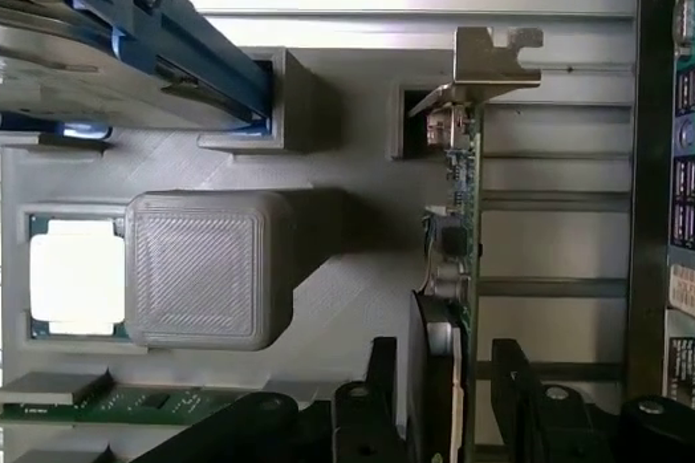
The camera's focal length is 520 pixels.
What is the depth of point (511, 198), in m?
0.239
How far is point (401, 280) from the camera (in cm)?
23.5
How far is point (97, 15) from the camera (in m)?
0.092
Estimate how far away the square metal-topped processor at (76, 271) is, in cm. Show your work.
Actual span ≈ 5.1 cm
Opposite edges: (76, 219), (76, 336)
Span in the image = 336 - 219 = 117 px
Distance from the camera = focal length · actual span / span in the image = 520 · 5.1 / 117 = 22.7 cm
